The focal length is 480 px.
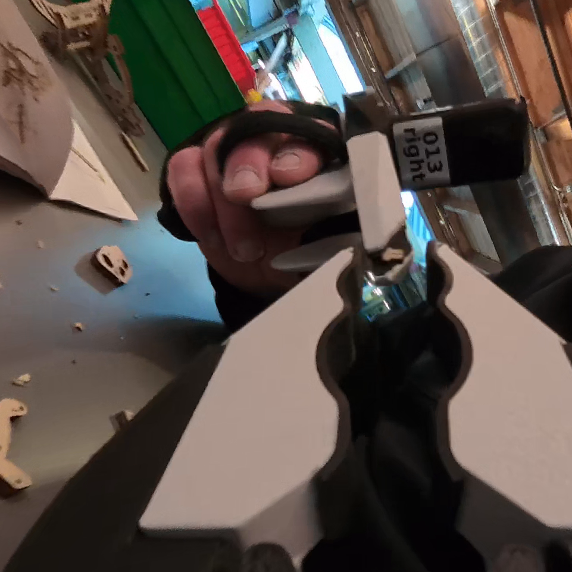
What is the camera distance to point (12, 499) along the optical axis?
13.9 cm

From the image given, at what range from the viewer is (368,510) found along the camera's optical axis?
0.724 ft

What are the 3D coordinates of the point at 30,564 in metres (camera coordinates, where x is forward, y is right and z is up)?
(0.067, -0.029, -0.034)

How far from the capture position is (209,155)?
0.247m

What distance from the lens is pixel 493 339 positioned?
8.8 centimetres

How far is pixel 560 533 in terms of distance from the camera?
0.054m

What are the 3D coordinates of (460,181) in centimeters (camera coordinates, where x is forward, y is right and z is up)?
(27.2, 10.8, 6.3)

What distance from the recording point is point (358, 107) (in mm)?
203

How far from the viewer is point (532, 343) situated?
8.5cm

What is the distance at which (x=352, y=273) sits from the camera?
0.389 ft

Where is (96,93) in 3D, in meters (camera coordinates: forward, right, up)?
(0.441, -0.141, 0.155)

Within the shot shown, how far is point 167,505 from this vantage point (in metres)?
0.070
